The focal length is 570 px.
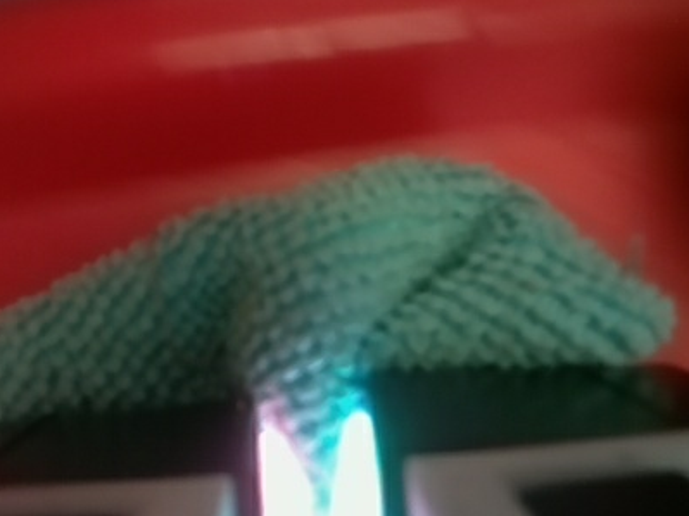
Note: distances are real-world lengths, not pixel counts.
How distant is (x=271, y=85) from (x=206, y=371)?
31 millimetres

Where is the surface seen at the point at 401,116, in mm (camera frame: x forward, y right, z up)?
(66, 7, 16)

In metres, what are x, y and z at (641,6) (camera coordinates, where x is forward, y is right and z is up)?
(0.060, 0.032, 0.027)

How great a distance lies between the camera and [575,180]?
0.232 ft

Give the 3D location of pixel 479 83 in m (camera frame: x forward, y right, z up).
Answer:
(0.065, 0.015, 0.020)

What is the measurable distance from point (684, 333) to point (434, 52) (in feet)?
0.157

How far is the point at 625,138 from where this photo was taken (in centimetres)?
7.2

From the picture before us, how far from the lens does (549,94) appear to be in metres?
0.067

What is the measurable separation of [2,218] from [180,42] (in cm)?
2.9

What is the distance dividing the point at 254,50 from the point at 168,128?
1.3cm

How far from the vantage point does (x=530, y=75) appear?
6.5 cm

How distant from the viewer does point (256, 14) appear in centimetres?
5.6

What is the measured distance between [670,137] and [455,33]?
3.4 cm

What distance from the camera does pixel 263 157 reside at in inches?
2.59

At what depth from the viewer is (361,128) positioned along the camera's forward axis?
66 millimetres

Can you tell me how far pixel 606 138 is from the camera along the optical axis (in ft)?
0.235

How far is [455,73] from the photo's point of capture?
6.3 centimetres
